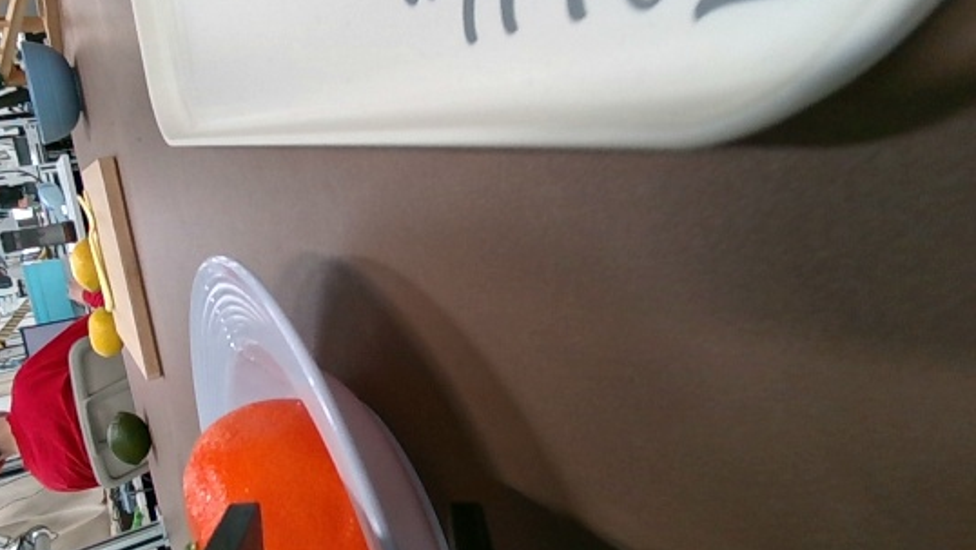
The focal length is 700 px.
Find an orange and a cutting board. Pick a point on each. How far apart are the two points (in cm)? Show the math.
Orange: at (263, 454), depth ≈ 18.6 cm
Cutting board: at (102, 178), depth ≈ 73.0 cm
Gap across the image ≈ 31.4 cm
Depth gap = 73.0 − 18.6 = 54.4 cm
Total distance = √(gap across the image² + depth gap²) = √(31.4² + 54.4²) = 62.8 cm
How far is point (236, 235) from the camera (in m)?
0.34
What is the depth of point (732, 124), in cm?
7.8
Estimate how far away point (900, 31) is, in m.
0.07
